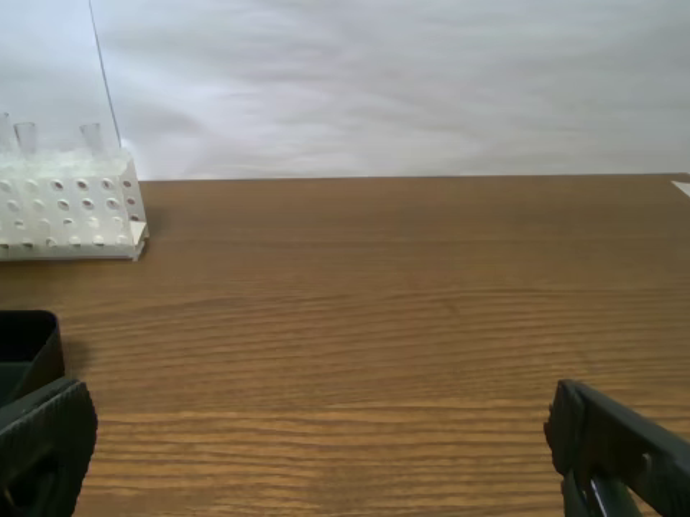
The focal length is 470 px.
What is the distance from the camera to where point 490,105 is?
0.60 meters

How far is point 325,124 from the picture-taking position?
0.59m

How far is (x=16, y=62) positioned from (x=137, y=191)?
25.1 cm

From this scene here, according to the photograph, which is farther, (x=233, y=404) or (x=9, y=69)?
(x=9, y=69)

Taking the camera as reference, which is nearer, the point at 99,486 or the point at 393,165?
the point at 99,486

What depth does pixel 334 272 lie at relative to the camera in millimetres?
440

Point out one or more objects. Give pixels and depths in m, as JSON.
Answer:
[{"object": "plain white backdrop", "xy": [439, 86], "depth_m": 0.584}, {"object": "white perforated rack", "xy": [33, 213], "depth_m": 0.411}]

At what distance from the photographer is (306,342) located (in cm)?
35.8

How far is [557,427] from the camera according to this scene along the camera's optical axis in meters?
0.09

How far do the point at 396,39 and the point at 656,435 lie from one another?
0.55 meters

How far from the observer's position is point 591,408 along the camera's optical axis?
0.271 feet

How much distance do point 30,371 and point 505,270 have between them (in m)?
0.39

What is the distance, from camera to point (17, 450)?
71mm

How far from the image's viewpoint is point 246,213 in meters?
0.54

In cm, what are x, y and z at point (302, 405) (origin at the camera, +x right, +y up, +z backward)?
(-2.8, -9.6, -30.5)

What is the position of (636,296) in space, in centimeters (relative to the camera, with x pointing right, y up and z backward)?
(25.8, -3.4, -42.6)

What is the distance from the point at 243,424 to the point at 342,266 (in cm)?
19.7

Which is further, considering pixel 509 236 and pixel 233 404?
pixel 509 236
